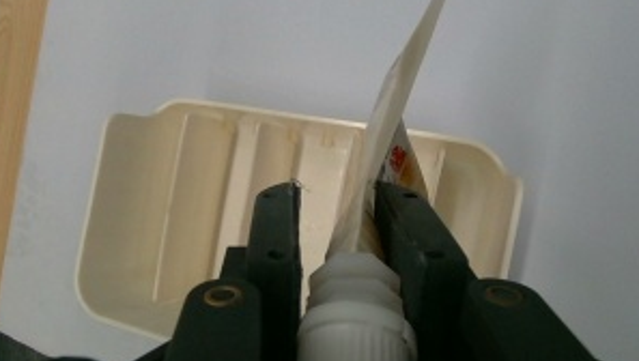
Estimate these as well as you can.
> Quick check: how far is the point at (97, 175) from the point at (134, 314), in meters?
The distance is about 0.087 m.
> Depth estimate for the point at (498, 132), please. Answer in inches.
It's roughly 12.0 in from the lens.
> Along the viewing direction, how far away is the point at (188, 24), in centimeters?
I'd say 36.1 cm.
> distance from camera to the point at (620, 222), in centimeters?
It's 28.6 cm away.
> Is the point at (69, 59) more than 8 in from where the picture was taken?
yes
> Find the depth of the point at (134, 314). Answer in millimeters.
274 mm, roughly.
